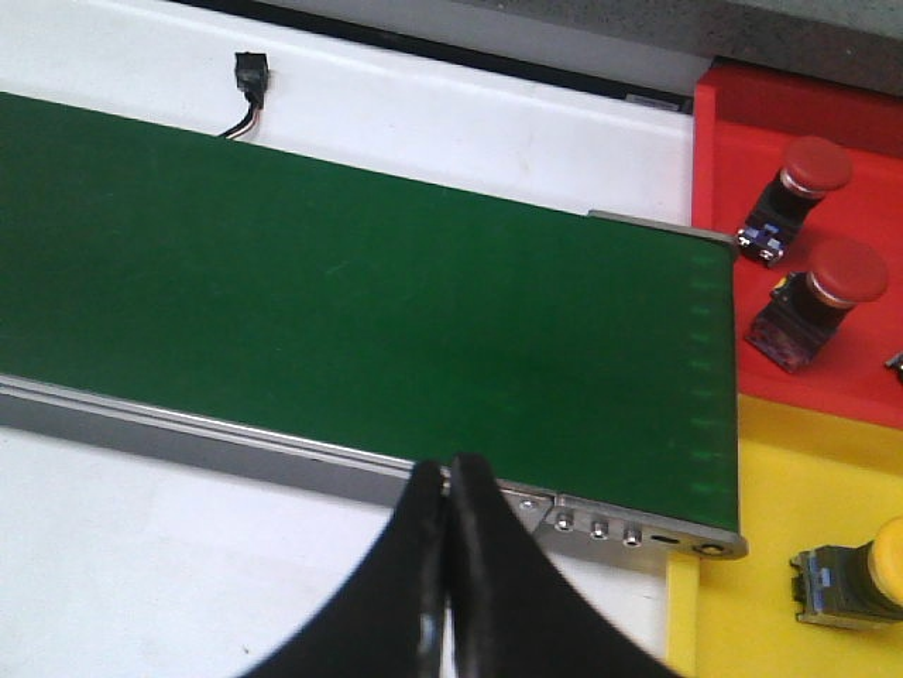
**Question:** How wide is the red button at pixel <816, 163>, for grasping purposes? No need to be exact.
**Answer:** 36 mm.

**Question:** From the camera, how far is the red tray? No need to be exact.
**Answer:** 485 mm.

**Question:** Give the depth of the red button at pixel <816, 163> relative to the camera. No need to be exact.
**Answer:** 379 mm.

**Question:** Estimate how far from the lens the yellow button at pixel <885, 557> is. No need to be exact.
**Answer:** 273 mm.

